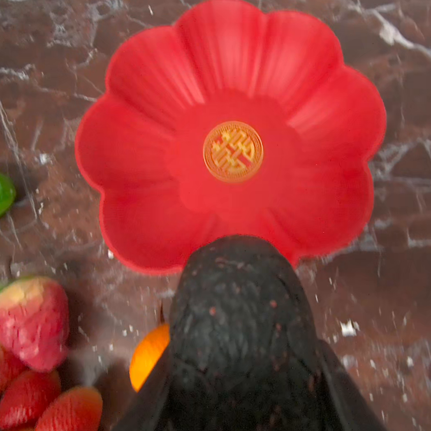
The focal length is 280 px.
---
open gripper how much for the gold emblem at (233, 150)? 6 cm
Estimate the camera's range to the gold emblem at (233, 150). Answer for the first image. 28 cm
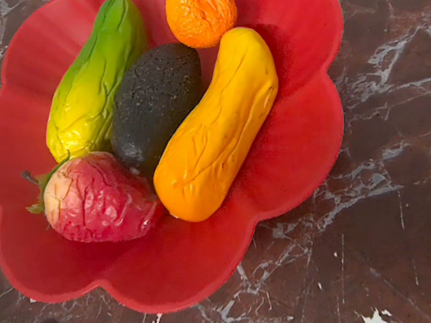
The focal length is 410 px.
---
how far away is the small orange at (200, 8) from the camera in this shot 28 cm
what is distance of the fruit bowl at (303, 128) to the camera 25 cm
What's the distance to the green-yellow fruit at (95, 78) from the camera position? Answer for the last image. 28 cm
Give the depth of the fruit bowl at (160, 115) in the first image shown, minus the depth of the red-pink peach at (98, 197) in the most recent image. 5 cm
